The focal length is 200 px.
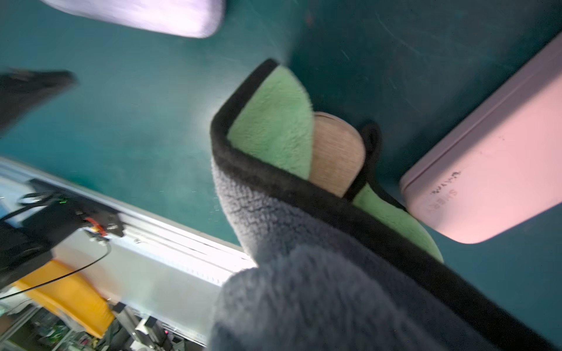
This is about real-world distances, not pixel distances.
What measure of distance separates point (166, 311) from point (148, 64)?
2.094 ft

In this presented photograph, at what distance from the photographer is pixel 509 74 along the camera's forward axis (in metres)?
0.125

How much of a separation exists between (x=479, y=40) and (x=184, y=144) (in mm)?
258

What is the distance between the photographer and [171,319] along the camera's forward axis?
59.0 centimetres

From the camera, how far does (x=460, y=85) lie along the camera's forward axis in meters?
0.134

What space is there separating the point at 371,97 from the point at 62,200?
1.672 ft

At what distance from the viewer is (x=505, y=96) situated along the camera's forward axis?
120 mm

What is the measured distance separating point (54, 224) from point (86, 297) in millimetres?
494

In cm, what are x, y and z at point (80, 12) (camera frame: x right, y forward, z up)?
(-17.8, 17.5, 13.3)

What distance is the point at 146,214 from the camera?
1.065 ft

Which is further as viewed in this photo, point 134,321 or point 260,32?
point 134,321

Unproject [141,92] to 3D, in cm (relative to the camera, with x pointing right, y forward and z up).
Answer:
(-14.4, 20.6, 7.7)

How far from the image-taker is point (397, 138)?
0.162 m

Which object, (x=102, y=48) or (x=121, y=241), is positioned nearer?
(x=102, y=48)

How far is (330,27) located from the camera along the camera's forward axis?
0.455 feet

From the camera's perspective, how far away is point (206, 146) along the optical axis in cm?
21.6

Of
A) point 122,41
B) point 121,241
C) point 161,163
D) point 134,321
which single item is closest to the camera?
point 122,41

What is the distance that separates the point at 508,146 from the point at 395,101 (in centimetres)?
6.8

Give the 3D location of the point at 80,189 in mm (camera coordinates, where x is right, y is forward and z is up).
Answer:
(-348, 345, -28)

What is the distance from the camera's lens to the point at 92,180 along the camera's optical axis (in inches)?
12.59

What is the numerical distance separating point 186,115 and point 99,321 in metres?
0.902

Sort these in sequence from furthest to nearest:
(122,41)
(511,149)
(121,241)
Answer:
(121,241) > (122,41) > (511,149)
